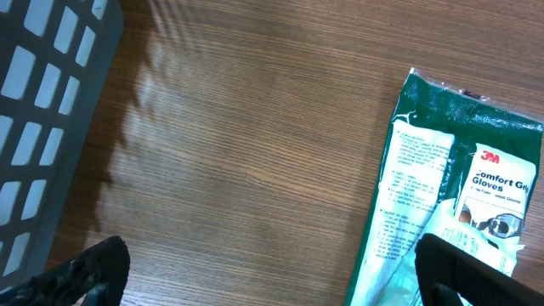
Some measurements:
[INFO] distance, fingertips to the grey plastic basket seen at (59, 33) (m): 0.180
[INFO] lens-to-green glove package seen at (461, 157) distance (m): 0.231
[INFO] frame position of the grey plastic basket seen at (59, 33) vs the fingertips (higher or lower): higher
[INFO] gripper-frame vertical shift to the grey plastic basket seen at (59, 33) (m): up: 0.065
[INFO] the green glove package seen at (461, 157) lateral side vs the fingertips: right
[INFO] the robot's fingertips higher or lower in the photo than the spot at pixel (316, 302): higher
